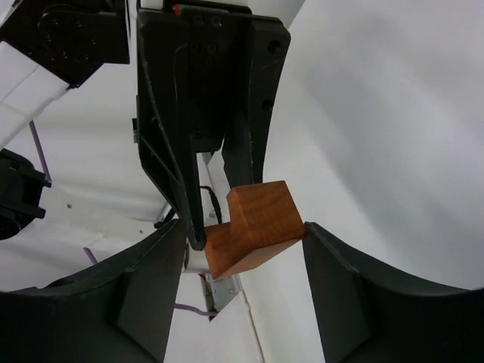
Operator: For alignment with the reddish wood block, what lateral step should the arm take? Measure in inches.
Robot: 0.4 right
